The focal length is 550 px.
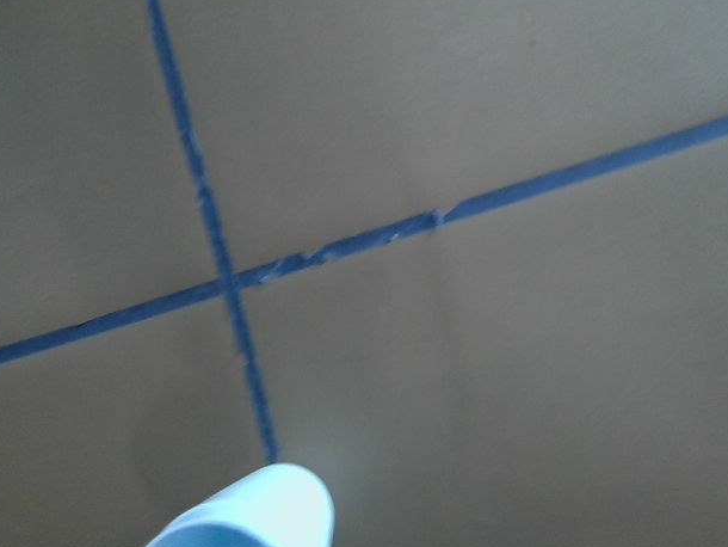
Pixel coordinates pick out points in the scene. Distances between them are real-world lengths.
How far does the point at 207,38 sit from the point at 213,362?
0.19 meters

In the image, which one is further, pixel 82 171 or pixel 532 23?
pixel 82 171

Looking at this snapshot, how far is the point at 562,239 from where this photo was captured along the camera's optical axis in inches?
11.76

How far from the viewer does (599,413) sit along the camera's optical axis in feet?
0.97

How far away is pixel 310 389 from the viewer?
0.31m

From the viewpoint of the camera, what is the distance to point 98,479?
32.9 centimetres

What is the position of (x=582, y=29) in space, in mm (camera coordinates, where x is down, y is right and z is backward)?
(-133, 120, -300)

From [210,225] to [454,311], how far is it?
0.15 metres

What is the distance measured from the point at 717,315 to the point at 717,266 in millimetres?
26

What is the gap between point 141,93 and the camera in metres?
0.33

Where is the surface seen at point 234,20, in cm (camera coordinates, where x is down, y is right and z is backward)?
(-14.9, -7.6, -32.5)

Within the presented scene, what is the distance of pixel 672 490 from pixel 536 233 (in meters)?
0.15

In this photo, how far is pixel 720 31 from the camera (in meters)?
0.29

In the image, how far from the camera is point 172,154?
0.33 metres

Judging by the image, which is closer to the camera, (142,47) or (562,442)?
(562,442)

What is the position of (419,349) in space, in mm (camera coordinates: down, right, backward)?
(42, 31, -307)

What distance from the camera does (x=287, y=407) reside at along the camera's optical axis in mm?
316

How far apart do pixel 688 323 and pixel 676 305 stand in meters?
0.01

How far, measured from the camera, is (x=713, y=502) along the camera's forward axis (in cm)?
28.6

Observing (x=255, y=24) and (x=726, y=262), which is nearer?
(x=726, y=262)

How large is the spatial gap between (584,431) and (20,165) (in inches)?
14.38
